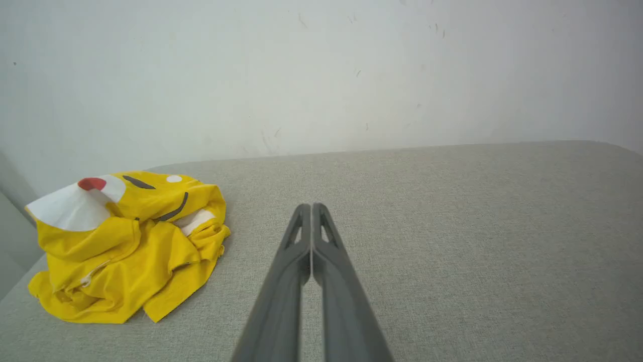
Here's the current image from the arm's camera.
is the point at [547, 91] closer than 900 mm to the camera Yes.
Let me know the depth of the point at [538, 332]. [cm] 20.1 cm.
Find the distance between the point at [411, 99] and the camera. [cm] 59.9 cm.
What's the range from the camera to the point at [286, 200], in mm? 355 mm.
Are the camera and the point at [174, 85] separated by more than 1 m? No.
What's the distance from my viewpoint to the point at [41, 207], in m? 0.205 m.
